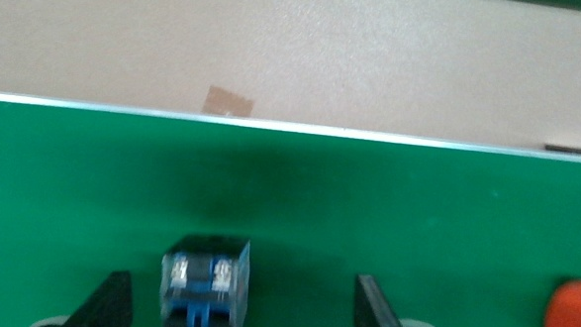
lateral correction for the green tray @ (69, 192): left: 8.2 cm
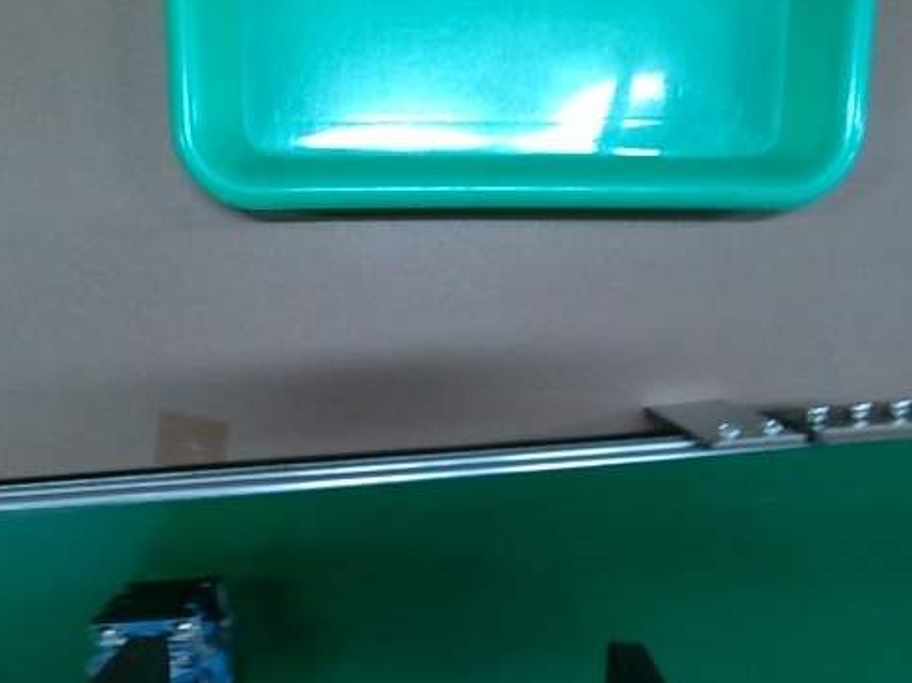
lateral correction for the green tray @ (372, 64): left: 1.5 cm
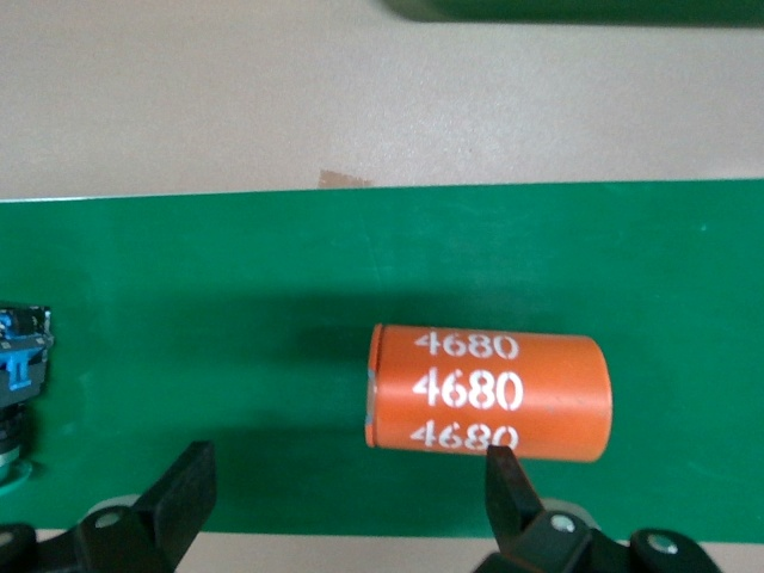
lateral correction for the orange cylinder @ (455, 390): right: 3.2 cm
